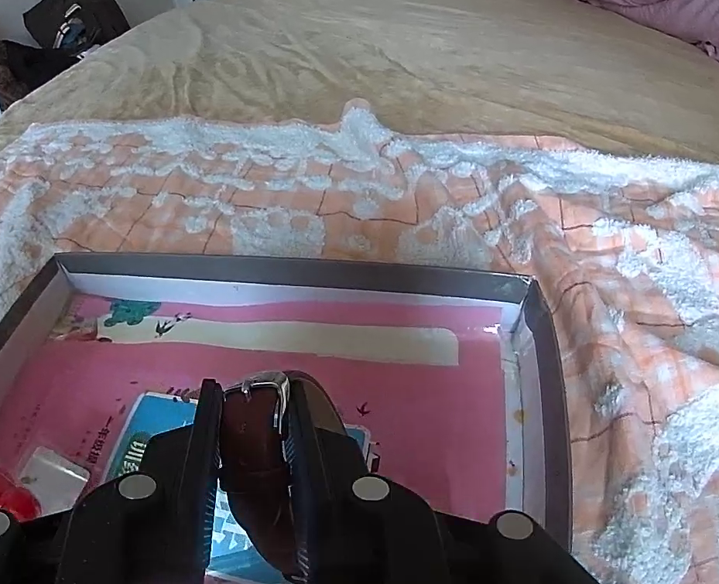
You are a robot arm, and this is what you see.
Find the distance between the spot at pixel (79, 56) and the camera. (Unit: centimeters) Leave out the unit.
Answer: 148.1
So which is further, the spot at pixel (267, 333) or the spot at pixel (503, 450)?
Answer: spot at pixel (267, 333)
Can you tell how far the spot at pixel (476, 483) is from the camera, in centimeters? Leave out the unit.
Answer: 20.3
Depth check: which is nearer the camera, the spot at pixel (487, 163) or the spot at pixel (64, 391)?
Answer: spot at pixel (64, 391)
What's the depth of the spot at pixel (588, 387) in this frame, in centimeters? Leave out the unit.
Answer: 22.2
